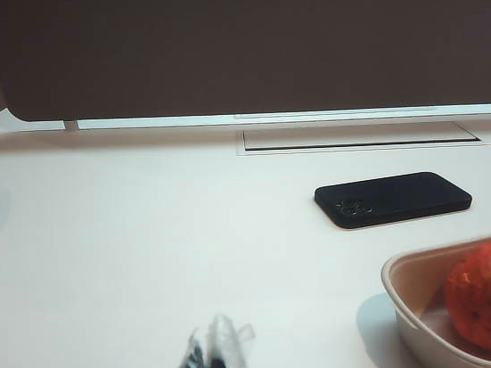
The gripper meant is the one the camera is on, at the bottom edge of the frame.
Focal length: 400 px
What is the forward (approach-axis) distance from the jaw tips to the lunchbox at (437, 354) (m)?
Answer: 0.104 m
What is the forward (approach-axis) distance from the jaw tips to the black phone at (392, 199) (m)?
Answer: 0.342 m
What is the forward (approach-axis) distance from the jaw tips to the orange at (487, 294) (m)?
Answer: 0.133 m
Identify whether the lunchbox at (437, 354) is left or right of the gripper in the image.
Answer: right
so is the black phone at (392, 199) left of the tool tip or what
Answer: no
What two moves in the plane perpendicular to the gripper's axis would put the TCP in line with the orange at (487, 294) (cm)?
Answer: right by 16.2 cm; down by 9.6 cm
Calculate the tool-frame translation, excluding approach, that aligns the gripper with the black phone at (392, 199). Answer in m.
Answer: right by 0.175 m; down by 0.142 m
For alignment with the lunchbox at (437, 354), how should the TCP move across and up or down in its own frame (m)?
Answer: right by 0.123 m; down by 0.117 m
